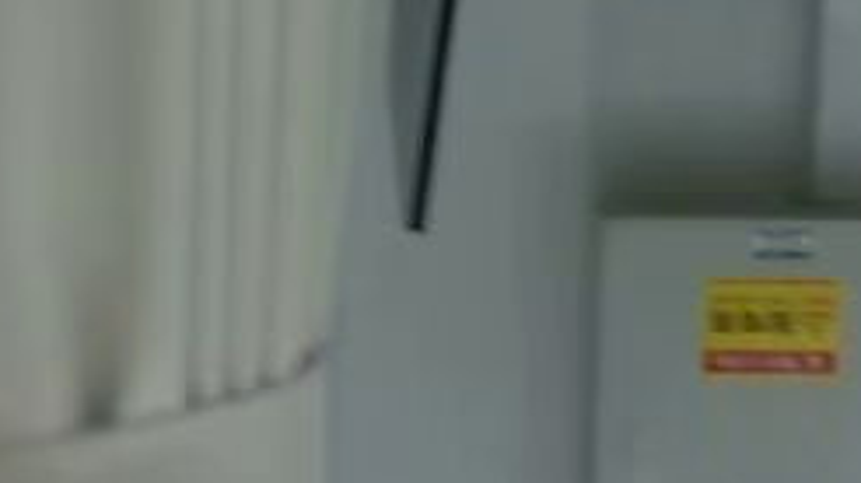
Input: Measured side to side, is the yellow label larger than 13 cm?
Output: yes
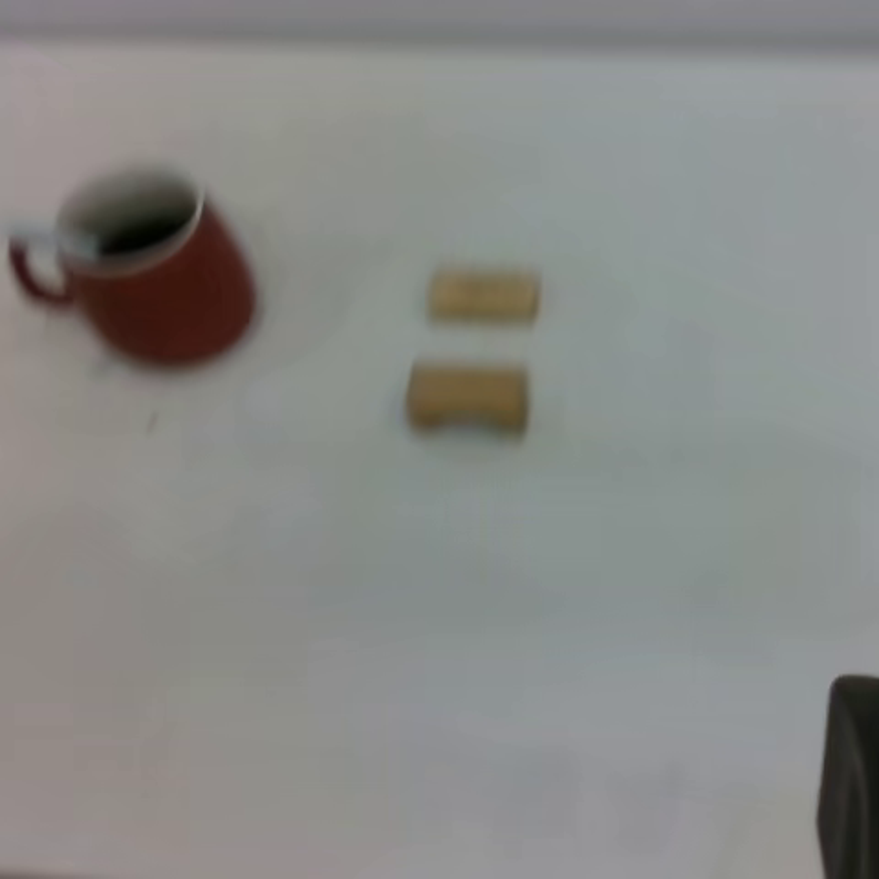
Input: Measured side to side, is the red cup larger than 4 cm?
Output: yes
